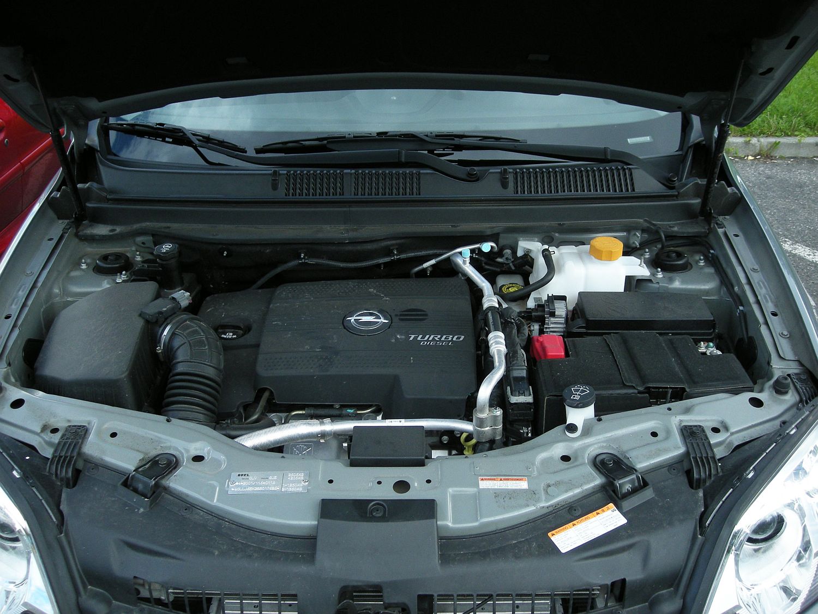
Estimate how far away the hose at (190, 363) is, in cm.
141.3
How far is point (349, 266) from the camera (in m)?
1.679
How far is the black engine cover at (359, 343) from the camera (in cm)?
145.8
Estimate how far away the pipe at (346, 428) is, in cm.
125.8
